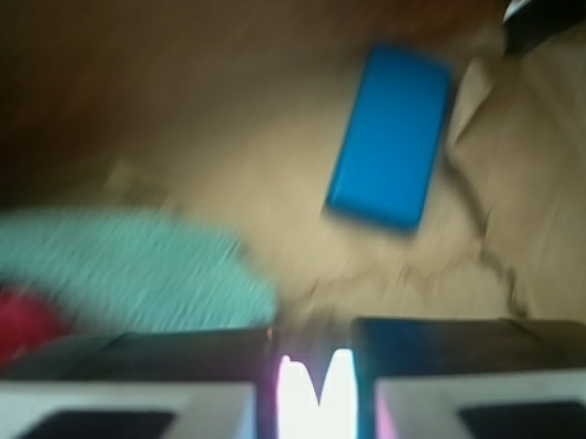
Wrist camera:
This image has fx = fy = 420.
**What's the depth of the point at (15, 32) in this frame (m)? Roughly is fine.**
Along the camera's viewing axis, the point at (15, 32) is 0.10 metres out.

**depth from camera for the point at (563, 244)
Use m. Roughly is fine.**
The camera is separated from the point at (563, 244) by 0.14 metres.

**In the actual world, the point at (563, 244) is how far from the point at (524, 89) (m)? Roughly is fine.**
The point at (563, 244) and the point at (524, 89) are 0.06 metres apart.

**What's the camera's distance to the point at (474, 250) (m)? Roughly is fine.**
The z-distance from the camera to the point at (474, 250) is 0.14 metres.

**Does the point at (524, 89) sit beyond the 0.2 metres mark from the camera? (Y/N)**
N

